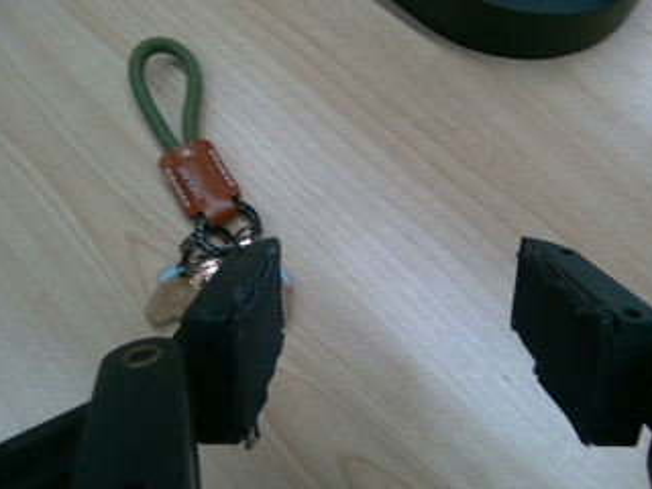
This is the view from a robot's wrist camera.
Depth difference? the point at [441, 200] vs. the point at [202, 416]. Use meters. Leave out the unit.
0.126
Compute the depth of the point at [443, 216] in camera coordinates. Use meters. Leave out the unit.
0.197
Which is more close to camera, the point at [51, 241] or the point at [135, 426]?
point at [135, 426]
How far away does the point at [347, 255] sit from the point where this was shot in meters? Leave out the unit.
0.193
